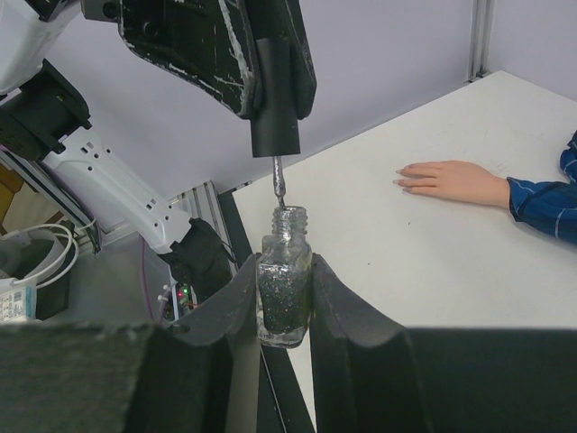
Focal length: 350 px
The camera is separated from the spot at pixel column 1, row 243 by 75.7cm.
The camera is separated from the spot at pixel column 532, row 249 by 50.8cm.
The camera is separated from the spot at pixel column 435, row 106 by 80.2cm.
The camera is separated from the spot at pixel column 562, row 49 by 66.4cm.
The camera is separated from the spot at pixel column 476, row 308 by 47.5cm.
